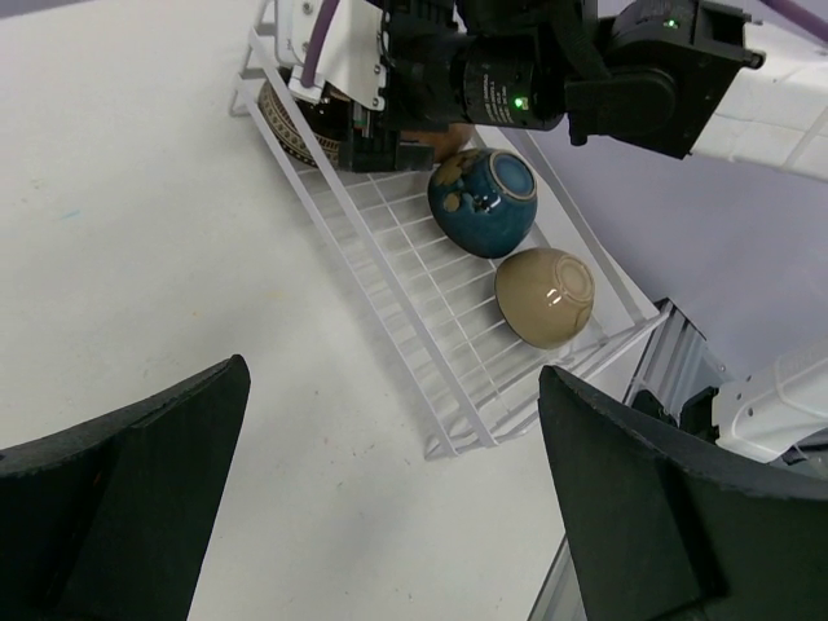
Input: In this picture, how far from the camera is the blue-patterned bowl at pixel (484, 188), in meters?
Output: Around 0.493 meters.
Input: Can I get the width of the blue-patterned bowl at pixel (484, 188), in meters?
Output: Around 0.108 meters.
Input: how wide the smooth tan bowl at pixel (545, 285) is, in meters?
Output: Around 0.099 meters.
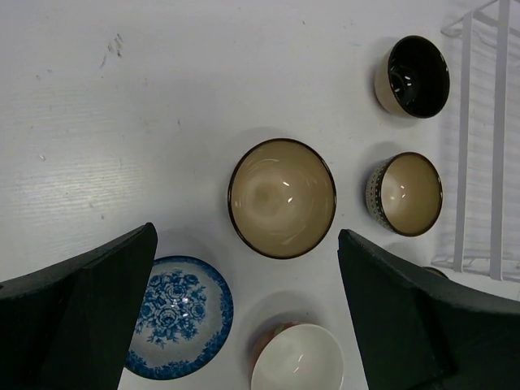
Input: In this picture, how far from the camera is the dish rack, in meters?
Output: Around 0.551 meters.
Input: Can I get the width of the tan bowl at pixel (282, 190), in meters?
Output: Around 0.125 meters.
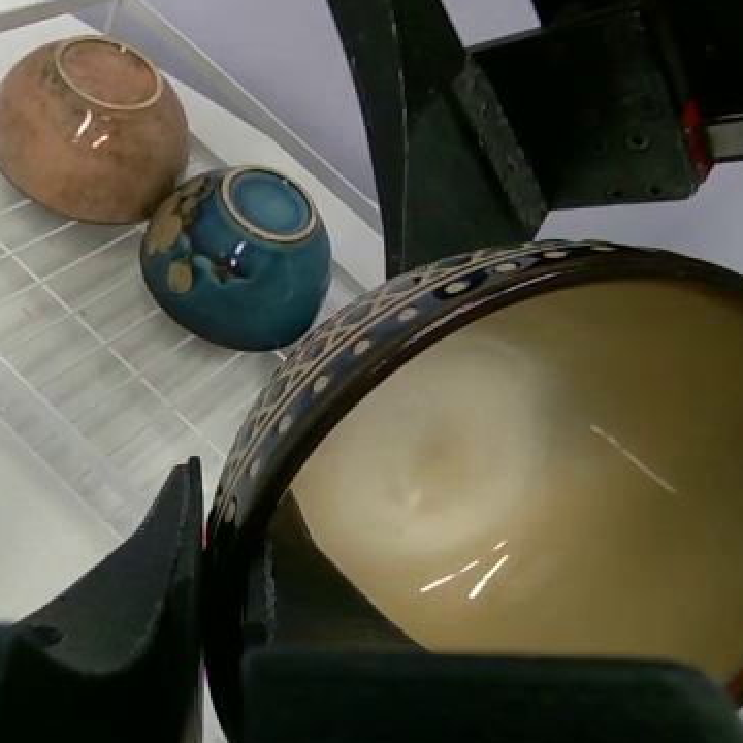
Input: In this picture, how far from the camera is the rack, in meters?
Output: Around 0.510 meters.
